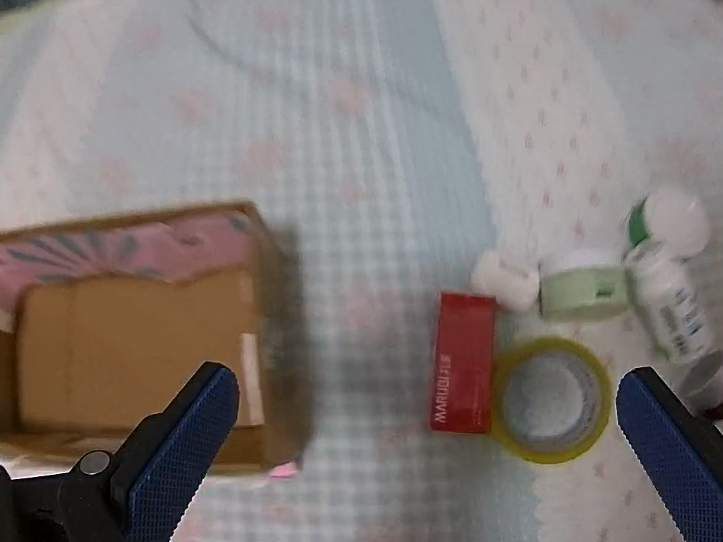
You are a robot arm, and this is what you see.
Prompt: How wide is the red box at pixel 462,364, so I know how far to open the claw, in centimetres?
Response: That'd be about 4.2 cm.

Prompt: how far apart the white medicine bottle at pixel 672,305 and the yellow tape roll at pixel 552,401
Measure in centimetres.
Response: 12.8 cm or so.

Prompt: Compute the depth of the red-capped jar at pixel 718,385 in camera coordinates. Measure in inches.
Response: Roughly 11.7 in from the viewpoint.

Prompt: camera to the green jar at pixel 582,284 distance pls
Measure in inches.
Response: About 12.8 in.

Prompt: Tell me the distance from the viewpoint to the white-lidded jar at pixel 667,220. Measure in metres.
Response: I'd say 0.357 m.

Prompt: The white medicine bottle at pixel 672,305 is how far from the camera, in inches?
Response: Somewhere near 13.3 in.

